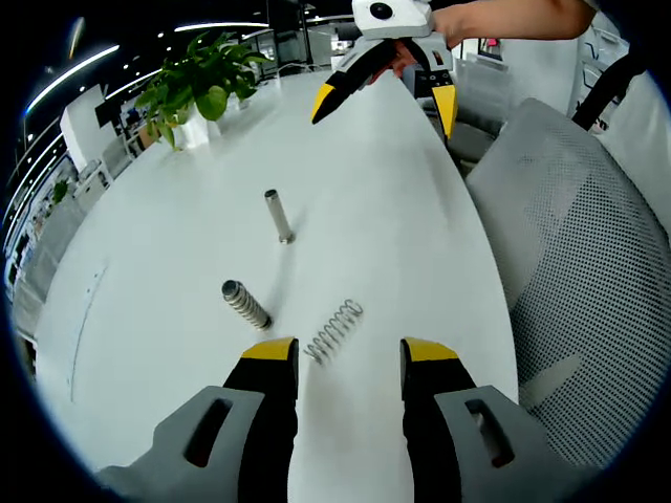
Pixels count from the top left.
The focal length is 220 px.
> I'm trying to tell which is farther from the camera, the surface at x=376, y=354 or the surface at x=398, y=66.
It's the surface at x=398, y=66.
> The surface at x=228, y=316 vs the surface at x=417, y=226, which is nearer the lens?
Should be the surface at x=228, y=316.
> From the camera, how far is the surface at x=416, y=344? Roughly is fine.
Roughly 0.10m.
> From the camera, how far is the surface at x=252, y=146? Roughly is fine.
Depth: 0.38m.
